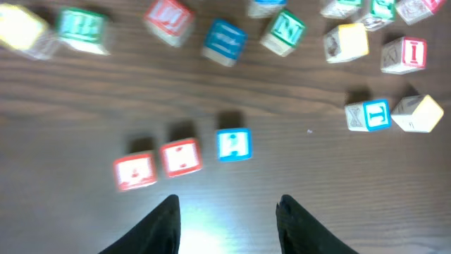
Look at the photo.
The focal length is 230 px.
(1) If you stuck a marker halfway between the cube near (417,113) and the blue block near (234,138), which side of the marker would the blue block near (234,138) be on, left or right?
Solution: left
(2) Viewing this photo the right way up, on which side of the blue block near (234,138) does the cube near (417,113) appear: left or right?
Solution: right
